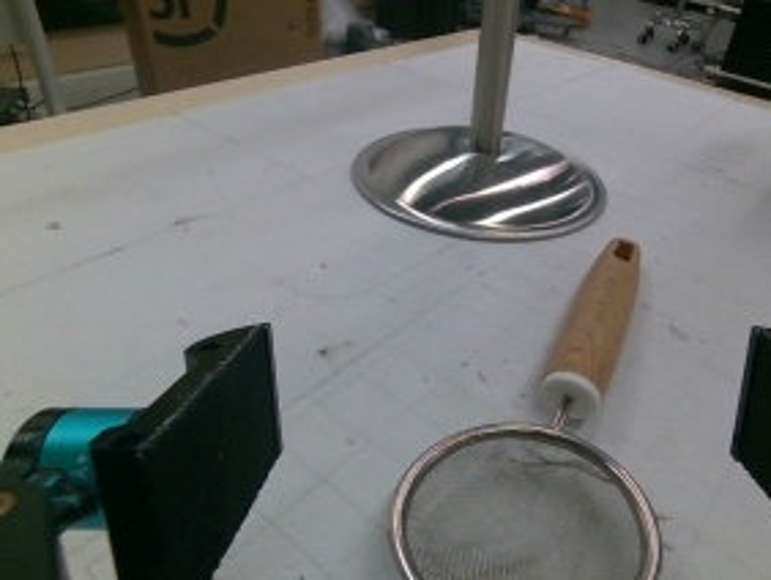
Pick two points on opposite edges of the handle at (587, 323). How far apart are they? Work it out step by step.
Actual size ~ 2.2 cm
Endpoints: (567, 315), (622, 337)
Size in the image = sqrt((622 - 567)**2 + (337 - 315)**2) = 59 px
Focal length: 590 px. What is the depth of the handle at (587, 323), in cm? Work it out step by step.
Depth = focal length * actual size / size in the image = 590 * 2.2 / 59 = 22.0 cm
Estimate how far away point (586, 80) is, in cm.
54.7
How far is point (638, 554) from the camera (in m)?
0.167
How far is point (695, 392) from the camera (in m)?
0.224
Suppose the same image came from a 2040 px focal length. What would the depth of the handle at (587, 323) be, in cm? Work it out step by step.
Depth = focal length * actual size / size in the image = 2040 * 2.2 / 59 = 76.1 cm
